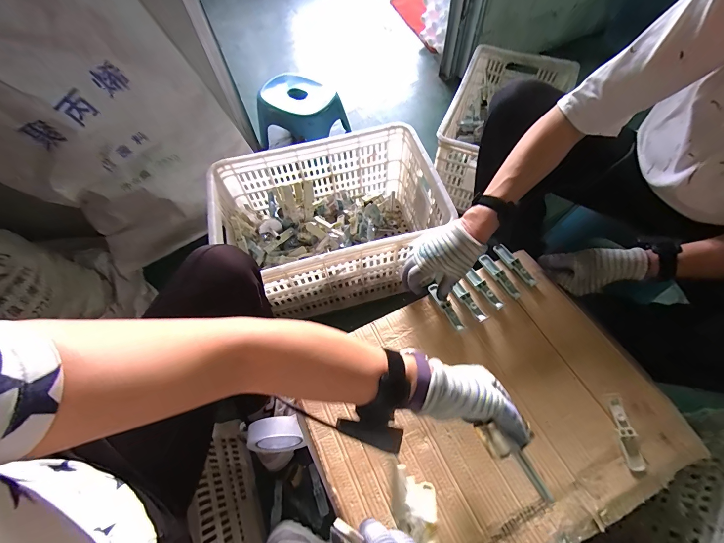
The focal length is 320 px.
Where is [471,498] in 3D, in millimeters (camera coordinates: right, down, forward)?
(152, 316, 449)

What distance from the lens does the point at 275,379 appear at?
0.983 ft

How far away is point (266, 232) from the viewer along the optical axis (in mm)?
854

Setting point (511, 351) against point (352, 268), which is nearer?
point (511, 351)

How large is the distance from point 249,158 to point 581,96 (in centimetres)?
68.9

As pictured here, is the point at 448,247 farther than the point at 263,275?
No

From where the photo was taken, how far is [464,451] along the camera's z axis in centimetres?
47.8

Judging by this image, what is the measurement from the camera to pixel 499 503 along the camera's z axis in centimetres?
44.3

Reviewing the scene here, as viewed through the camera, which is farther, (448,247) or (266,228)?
(266,228)

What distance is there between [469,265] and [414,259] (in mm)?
94

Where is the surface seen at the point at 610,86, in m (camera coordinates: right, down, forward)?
(0.354, -0.263, 0.458)

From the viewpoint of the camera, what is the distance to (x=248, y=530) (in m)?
0.61

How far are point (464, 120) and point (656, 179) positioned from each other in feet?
2.15

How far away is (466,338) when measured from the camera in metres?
0.55

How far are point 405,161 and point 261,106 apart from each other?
494 mm

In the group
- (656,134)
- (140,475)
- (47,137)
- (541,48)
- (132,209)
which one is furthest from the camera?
(541,48)

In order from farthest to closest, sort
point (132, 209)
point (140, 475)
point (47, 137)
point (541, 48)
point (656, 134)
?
point (541, 48) > point (132, 209) > point (47, 137) > point (656, 134) > point (140, 475)

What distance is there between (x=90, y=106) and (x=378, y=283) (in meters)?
0.85

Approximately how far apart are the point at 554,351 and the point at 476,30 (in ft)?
3.82

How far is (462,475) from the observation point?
46.3cm

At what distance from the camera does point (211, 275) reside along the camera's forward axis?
1.502ft

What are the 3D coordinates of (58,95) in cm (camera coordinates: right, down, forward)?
(-71.2, -41.3, 75.6)

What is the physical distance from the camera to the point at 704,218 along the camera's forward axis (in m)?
0.55
